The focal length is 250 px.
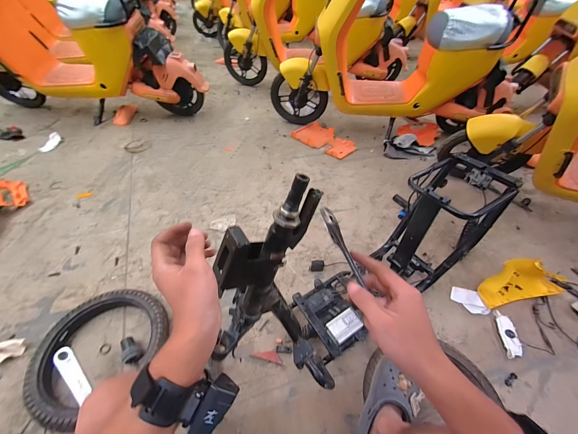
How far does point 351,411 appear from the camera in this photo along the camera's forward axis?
2.275 feet

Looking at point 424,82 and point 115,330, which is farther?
point 424,82

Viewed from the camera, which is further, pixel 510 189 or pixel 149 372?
pixel 510 189

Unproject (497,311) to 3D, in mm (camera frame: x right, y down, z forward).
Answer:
(746, 338, 894)

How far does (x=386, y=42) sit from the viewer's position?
6.348 ft

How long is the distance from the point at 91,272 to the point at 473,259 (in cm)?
155.6

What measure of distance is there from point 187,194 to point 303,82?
97.3 centimetres

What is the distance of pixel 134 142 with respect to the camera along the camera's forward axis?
1557mm

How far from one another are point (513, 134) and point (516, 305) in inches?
28.46

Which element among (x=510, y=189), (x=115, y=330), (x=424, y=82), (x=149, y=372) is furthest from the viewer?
(x=424, y=82)

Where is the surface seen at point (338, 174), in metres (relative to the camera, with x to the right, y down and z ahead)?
(0.287, -0.242, 1.433)

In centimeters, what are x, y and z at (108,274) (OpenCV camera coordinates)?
(-69.4, 21.9, 96.2)

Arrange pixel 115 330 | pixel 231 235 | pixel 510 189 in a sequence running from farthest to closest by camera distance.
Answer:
1. pixel 115 330
2. pixel 510 189
3. pixel 231 235

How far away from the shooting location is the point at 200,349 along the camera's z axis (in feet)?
0.87

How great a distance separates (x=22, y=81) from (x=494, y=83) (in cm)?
282.6

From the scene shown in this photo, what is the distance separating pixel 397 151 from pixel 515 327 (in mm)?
1076

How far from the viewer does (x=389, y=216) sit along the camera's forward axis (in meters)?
1.22

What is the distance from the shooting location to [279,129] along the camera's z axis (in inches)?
68.28

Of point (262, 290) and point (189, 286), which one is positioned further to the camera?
point (262, 290)

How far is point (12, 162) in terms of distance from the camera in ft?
4.59

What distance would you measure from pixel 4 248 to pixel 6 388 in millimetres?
583

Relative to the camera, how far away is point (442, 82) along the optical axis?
4.743 ft

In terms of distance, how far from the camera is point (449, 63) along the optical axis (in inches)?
53.24
